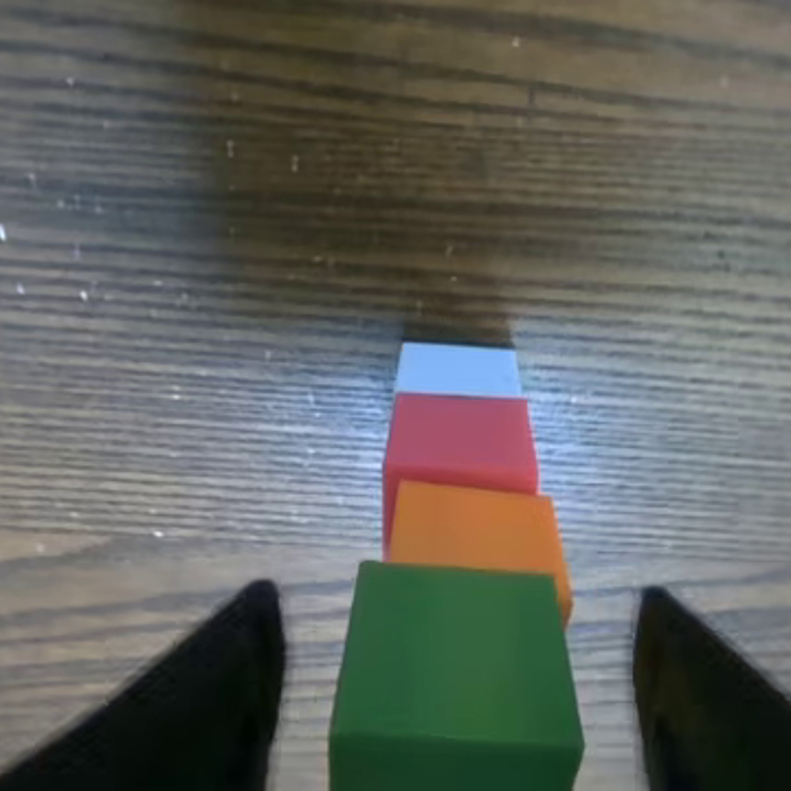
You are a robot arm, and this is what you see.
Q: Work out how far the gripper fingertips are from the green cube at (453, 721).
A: Around 0.026 m.
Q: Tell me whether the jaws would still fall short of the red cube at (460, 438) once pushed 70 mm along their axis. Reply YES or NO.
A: NO.
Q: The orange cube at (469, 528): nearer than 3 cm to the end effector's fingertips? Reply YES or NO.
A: YES.
